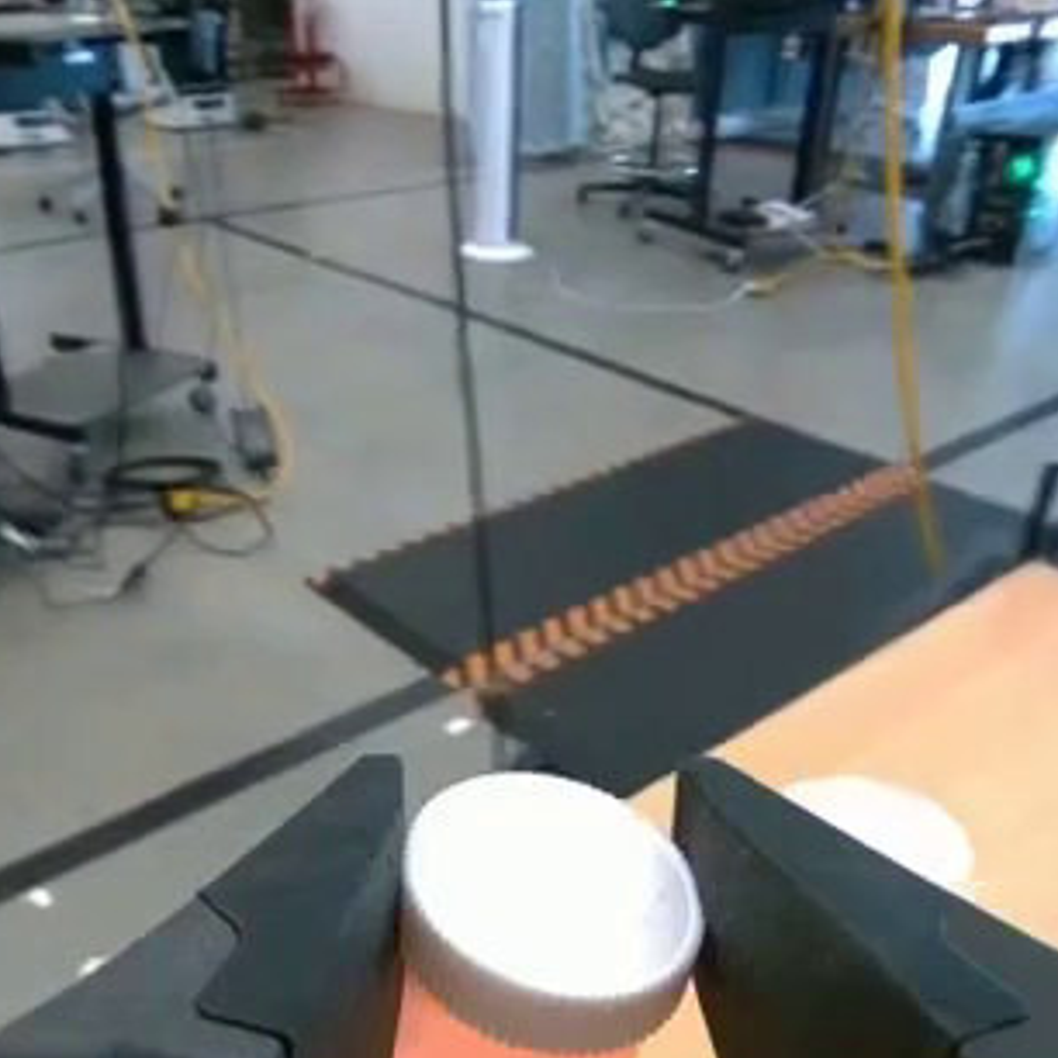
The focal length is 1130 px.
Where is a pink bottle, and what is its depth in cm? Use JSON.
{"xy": [548, 928], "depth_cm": 9.0}
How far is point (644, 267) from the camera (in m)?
4.233
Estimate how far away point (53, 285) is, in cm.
367.0
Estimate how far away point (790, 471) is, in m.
2.728
